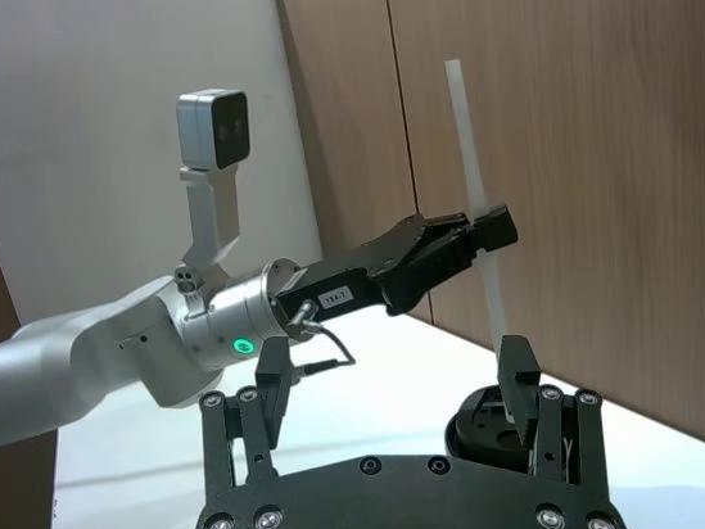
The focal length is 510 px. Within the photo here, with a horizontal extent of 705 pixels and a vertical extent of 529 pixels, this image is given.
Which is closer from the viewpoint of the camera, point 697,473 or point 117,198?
point 697,473

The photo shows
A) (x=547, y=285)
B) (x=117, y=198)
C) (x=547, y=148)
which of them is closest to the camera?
(x=547, y=148)

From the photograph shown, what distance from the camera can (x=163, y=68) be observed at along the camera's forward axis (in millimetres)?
837

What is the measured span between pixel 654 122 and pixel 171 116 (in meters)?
0.738

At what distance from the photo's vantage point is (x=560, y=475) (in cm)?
12.6

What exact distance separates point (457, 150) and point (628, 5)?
0.245 metres

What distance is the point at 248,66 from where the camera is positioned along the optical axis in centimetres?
89.7

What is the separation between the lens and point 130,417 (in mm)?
647

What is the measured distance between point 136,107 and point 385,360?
58.2 cm

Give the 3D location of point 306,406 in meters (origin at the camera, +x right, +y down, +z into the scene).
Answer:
(-0.054, 0.165, 0.596)

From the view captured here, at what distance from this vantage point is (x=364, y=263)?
28.7 cm

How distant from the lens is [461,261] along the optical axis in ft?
0.892

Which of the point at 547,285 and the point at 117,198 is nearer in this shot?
the point at 547,285

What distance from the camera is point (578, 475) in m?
0.128

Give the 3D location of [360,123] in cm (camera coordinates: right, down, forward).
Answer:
(1.2, -21.6, 76.7)

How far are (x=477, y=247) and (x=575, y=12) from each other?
27.4 centimetres

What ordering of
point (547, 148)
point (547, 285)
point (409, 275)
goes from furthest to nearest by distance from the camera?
point (547, 285)
point (547, 148)
point (409, 275)

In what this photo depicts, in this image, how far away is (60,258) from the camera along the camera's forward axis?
0.833 meters

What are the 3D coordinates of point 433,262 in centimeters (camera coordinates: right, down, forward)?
(4.3, -0.1, 26.8)

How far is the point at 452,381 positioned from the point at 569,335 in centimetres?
14.3

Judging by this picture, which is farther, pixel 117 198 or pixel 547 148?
pixel 117 198

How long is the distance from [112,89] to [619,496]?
865mm

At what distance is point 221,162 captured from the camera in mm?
284
